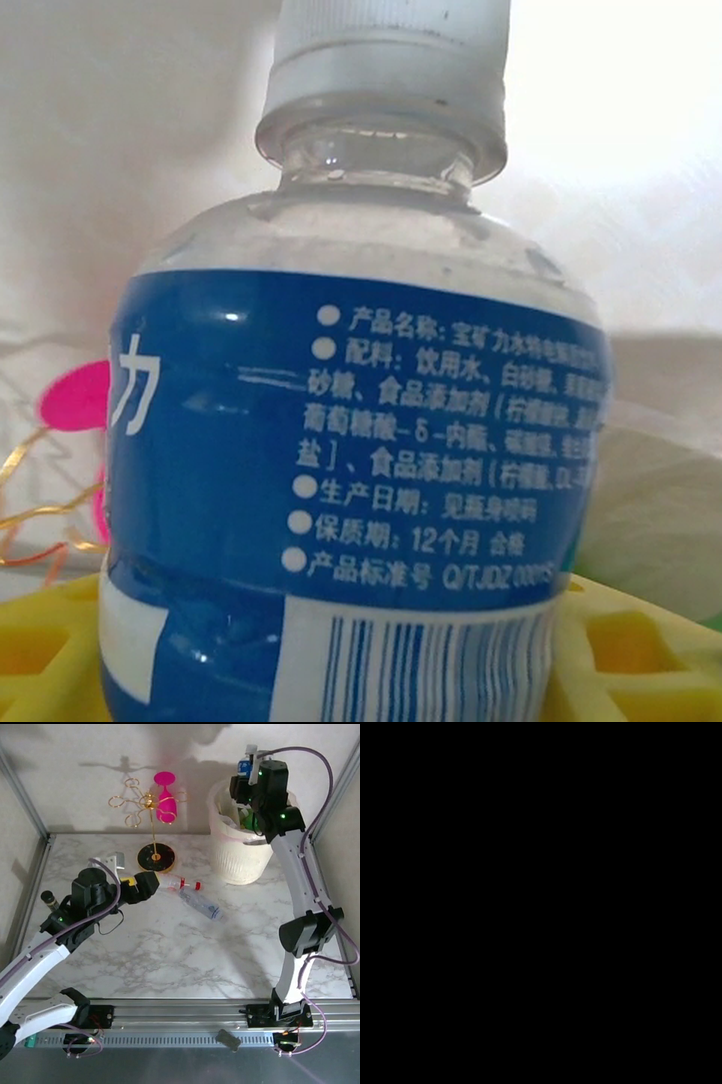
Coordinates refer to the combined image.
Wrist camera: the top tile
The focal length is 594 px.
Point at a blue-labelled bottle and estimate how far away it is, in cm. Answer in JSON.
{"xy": [356, 453], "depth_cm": 5.5}
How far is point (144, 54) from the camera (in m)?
0.31
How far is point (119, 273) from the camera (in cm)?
40.3
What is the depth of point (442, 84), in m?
0.07
